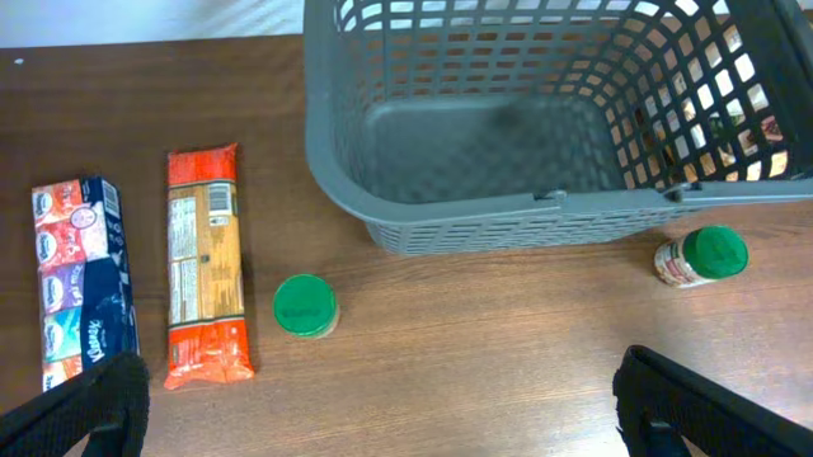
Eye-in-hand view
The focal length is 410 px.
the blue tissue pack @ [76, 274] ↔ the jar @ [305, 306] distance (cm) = 27.0
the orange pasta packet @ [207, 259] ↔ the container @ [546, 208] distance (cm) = 41.0
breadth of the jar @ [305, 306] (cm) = 7.0
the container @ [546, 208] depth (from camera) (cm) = 28.1
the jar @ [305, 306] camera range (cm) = 44.1
